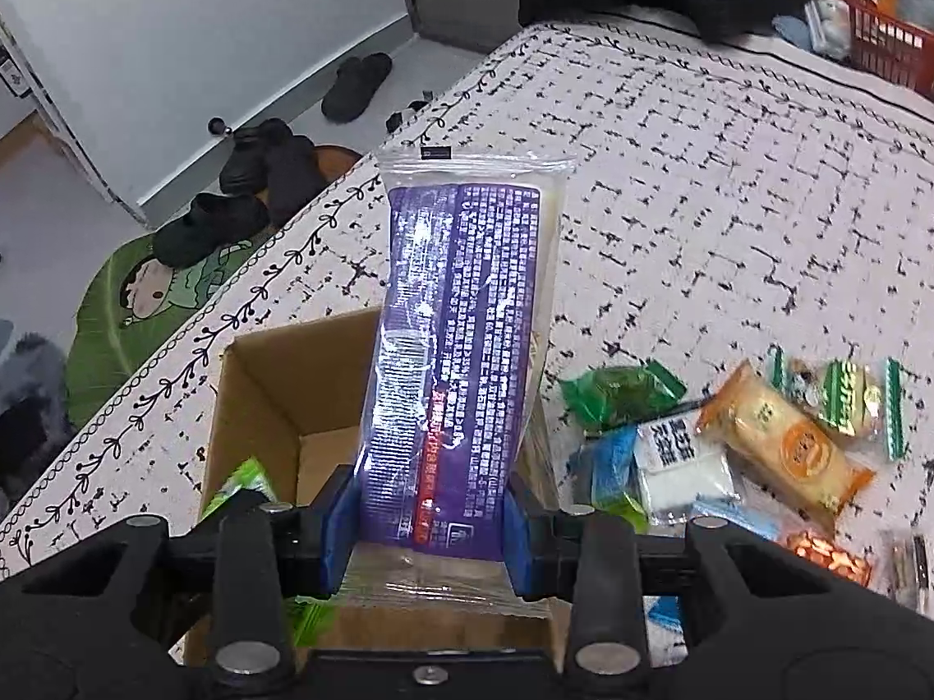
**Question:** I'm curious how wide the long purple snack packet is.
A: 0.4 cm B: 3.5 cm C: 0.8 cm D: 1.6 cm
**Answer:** B

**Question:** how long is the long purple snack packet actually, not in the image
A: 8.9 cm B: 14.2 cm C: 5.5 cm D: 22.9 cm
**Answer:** A

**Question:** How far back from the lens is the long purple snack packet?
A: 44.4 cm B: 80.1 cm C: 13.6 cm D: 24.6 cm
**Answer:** C

